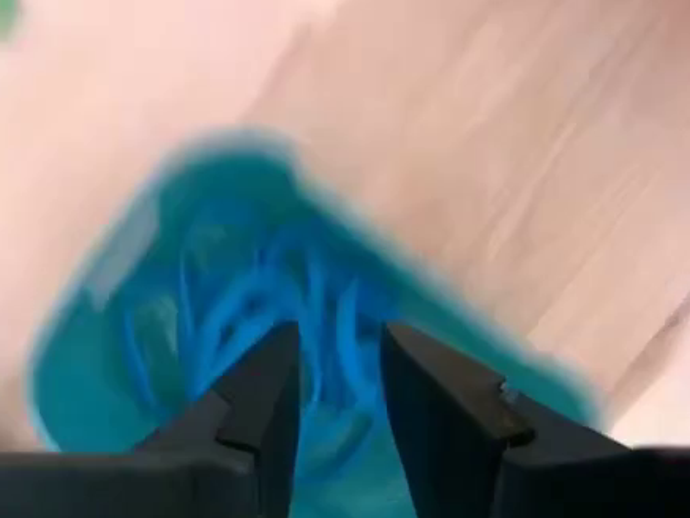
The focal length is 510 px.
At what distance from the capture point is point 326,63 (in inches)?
7.45

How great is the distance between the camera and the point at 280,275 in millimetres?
186

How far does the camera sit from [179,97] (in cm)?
17.9

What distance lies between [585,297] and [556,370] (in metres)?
0.03

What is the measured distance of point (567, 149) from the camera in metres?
0.21

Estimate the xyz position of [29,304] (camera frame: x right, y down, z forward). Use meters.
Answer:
(-0.116, 0.017, 0.176)

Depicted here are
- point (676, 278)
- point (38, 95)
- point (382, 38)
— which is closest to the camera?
point (38, 95)

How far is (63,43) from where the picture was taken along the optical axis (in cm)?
16.9

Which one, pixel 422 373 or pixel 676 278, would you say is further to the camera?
pixel 676 278

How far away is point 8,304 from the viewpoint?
0.17 metres

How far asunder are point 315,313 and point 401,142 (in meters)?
0.07

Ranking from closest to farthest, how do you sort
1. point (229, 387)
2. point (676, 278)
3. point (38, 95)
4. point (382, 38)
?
1. point (229, 387)
2. point (38, 95)
3. point (382, 38)
4. point (676, 278)

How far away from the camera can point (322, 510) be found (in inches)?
7.71

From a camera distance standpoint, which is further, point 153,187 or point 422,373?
point 153,187

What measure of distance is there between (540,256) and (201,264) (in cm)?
13.4

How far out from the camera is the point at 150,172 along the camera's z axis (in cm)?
18.0

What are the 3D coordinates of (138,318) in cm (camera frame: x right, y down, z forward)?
(-7.5, 2.1, 17.7)

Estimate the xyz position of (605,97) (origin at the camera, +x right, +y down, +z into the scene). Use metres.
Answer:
(0.102, -0.064, 0.213)

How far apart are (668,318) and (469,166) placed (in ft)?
0.36

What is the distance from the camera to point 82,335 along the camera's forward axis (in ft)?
0.57

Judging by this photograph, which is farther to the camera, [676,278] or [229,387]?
[676,278]

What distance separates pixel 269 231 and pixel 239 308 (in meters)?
0.03

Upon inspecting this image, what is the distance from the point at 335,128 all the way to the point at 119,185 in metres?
0.08
